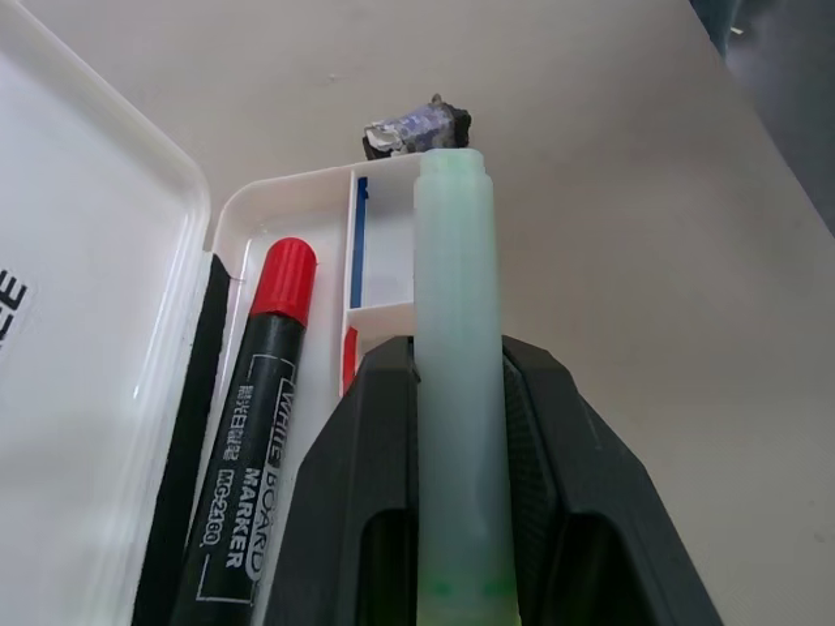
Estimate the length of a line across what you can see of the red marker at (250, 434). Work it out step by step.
Physical span ≈ 1.7 cm
Edge pixels: (220, 428), (284, 442)
Span in pixels = √((284 - 220)² + (442 - 428)²) = 66 px
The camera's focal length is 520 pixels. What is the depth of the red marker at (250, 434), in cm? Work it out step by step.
Distance = focal length × physical span / span in pixels = 520 × 1.7 / 66 = 13.4 cm
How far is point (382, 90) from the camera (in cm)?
22.6
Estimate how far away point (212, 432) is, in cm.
14.7
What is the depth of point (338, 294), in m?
0.164
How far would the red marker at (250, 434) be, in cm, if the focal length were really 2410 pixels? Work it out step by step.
Distance = focal length × physical span / span in pixels = 2410 × 1.7 / 66 = 62.1 cm
